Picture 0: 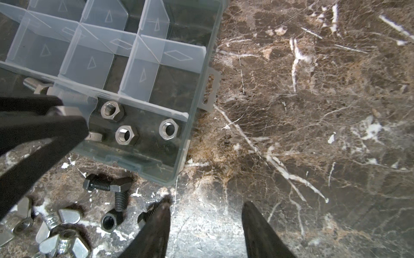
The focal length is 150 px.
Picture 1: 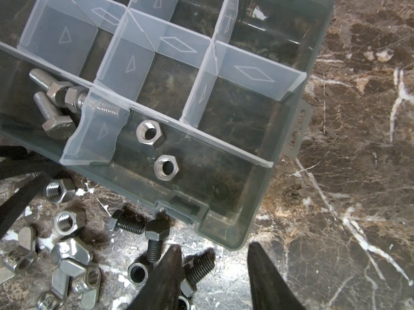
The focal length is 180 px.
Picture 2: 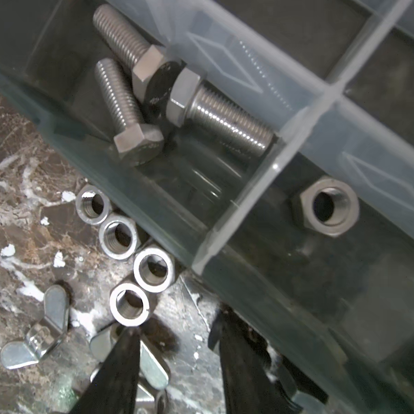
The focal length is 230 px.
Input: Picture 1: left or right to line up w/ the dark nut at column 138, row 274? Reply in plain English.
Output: Horizontally, the dark nut at column 138, row 274 is offset from the gripper to the left.
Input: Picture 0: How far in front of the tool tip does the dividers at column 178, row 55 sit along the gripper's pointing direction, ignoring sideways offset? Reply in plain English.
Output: Looking down the gripper's axis, the fingertips are behind the dividers at column 178, row 55 by 12.4 centimetres.
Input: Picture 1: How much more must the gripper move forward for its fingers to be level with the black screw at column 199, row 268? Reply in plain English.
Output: Counting only the direction the gripper points, the black screw at column 199, row 268 is ahead of the jaw tips by 4.0 centimetres.
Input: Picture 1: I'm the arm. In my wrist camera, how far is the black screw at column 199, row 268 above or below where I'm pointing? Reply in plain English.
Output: Viewed through the wrist-mounted camera, the black screw at column 199, row 268 is displaced vertically from the gripper's boresight by 7.7 centimetres down.
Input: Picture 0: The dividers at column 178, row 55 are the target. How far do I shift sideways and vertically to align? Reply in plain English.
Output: Getting the TCP in line with the dividers at column 178, row 55 takes 3.1 centimetres left and 8.2 centimetres up.
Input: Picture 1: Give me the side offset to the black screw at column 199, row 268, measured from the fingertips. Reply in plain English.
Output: The TCP must translate sideways to align with the black screw at column 199, row 268, by 1.4 centimetres left.
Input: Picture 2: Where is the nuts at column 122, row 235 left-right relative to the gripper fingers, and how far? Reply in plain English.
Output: In the left-right direction, the nuts at column 122, row 235 are displaced from the claw by 3.4 centimetres left.
